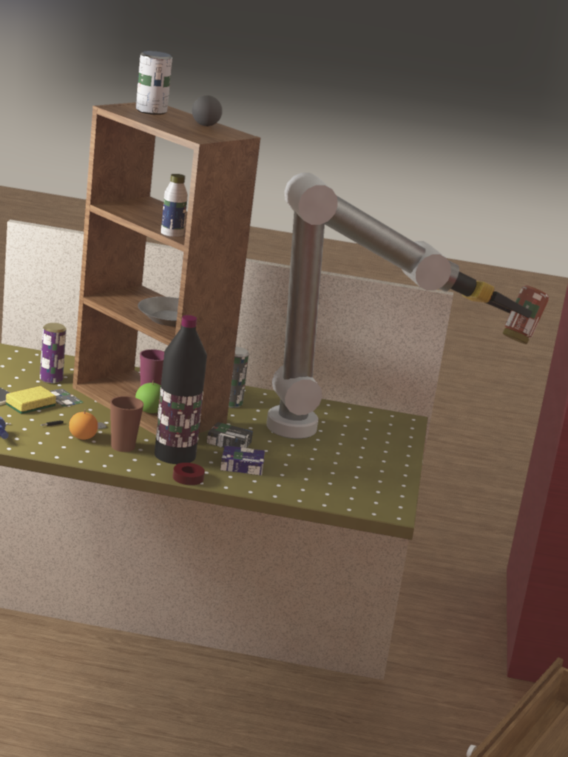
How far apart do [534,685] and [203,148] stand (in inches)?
50.57

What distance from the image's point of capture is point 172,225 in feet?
9.444

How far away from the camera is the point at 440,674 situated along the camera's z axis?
3802 millimetres

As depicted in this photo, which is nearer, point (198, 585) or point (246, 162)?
point (246, 162)

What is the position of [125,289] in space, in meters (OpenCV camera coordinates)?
(-0.362, -0.203, 3.186)

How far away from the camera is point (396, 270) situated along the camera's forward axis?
7106 mm

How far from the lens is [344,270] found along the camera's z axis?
698.7 centimetres

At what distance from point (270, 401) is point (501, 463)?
80.16 inches

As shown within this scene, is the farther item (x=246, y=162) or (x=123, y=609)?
(x=123, y=609)

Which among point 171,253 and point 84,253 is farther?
point 171,253

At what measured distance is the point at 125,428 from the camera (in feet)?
9.524

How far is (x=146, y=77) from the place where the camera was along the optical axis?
2.913m

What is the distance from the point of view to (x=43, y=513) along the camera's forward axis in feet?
12.161

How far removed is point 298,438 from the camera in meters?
3.099

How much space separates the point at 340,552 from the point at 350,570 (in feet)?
0.188

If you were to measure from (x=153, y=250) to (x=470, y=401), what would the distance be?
2.508 m

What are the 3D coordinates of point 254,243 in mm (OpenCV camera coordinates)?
(-155, -698, 7222)
